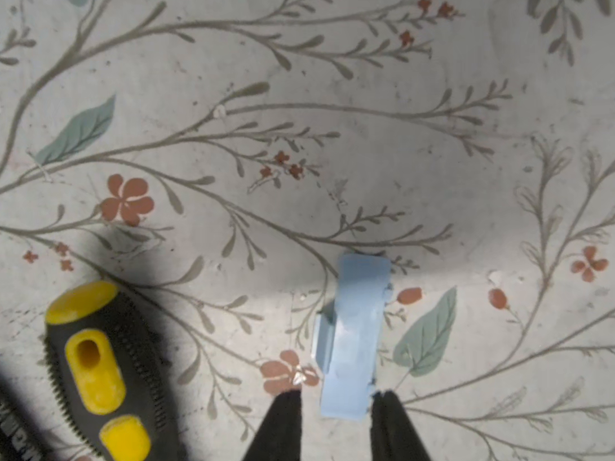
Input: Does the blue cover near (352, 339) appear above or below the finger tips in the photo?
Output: above
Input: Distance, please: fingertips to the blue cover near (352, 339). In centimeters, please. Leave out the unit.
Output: 3.7
